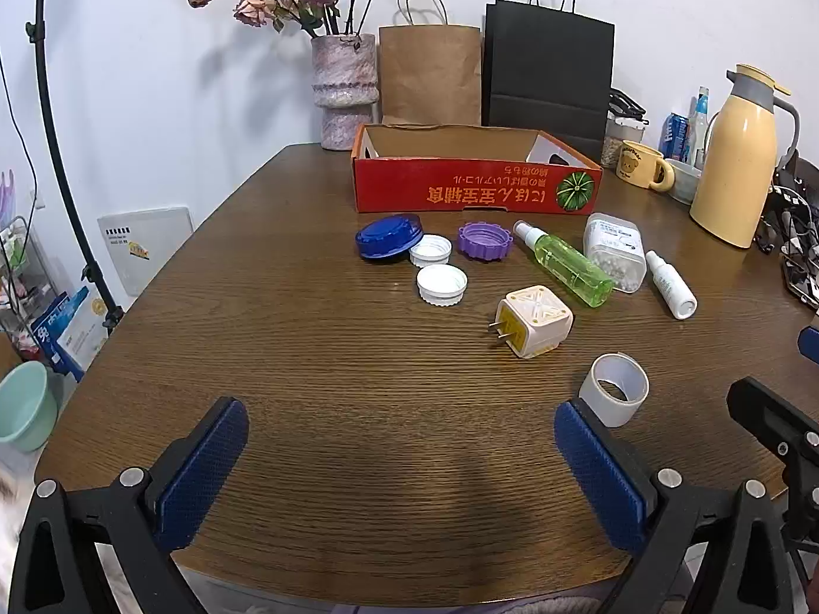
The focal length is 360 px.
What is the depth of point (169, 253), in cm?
96.0
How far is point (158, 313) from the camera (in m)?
0.286
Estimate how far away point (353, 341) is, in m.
0.264
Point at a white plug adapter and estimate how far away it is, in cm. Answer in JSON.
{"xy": [532, 321], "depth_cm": 23.3}
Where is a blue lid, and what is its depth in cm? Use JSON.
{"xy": [389, 237], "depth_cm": 33.1}
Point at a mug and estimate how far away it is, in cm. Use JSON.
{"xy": [641, 165], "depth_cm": 56.8}
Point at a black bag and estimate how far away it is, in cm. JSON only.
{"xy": [547, 73], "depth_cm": 56.0}
